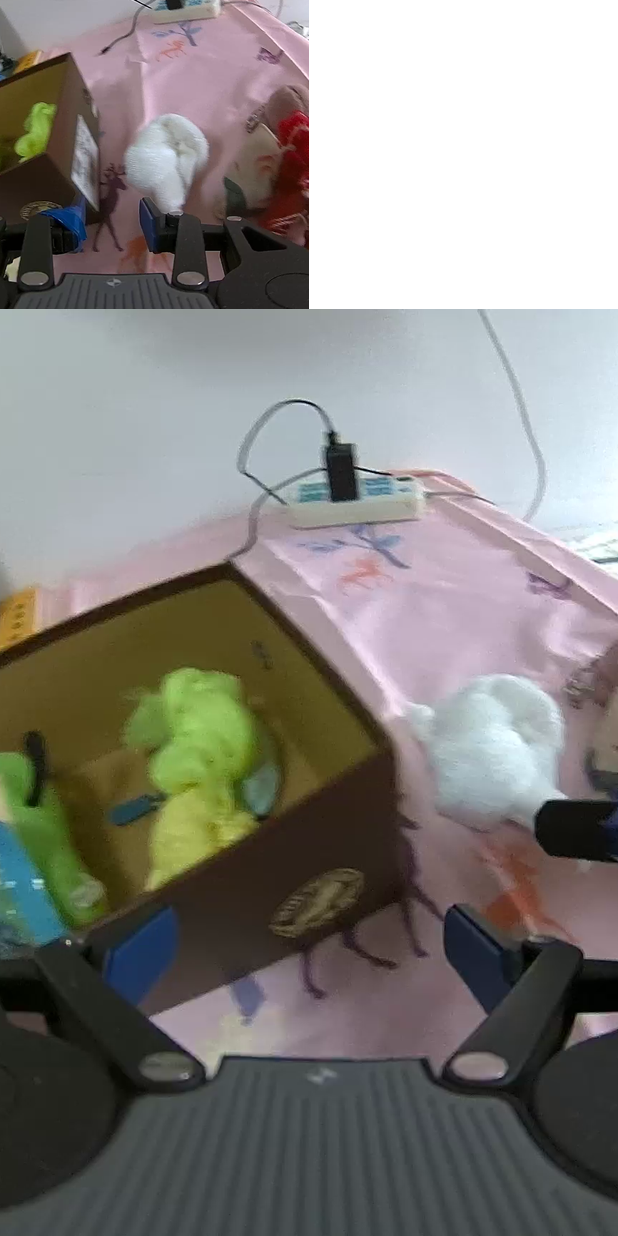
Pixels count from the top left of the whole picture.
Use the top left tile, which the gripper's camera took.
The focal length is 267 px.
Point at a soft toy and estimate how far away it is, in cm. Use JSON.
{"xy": [165, 159], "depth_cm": 23.7}
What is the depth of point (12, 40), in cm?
69.0
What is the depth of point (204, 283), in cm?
5.4
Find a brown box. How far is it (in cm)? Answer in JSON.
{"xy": [44, 189], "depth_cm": 22.3}
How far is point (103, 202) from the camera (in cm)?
28.5
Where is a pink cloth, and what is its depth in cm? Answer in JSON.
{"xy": [215, 71], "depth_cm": 38.2}
